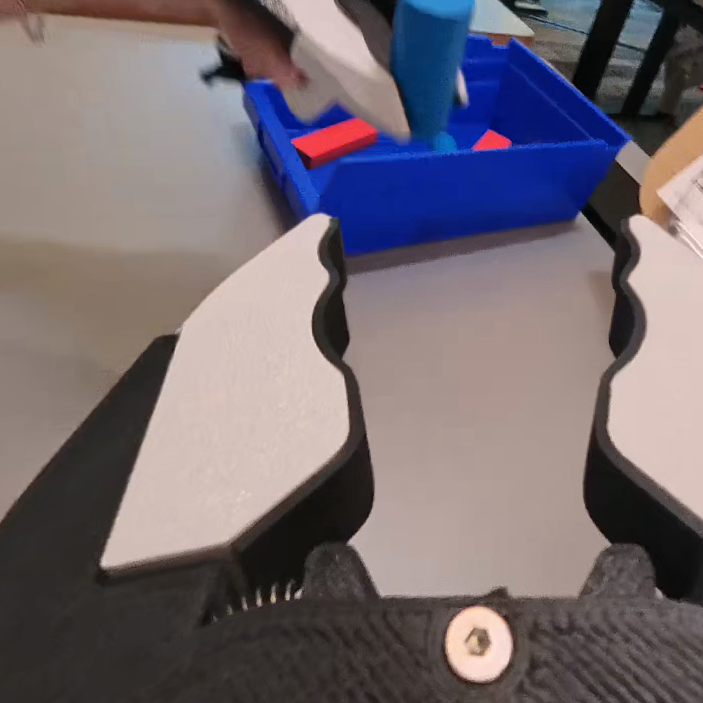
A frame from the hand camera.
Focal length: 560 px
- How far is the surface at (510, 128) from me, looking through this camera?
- 592 mm.
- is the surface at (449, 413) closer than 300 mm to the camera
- No.
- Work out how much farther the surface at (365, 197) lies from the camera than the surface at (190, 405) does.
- 315 mm.
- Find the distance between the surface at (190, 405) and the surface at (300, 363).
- 15 mm.
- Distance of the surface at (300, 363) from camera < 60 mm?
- No.
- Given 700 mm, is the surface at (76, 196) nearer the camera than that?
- Yes.
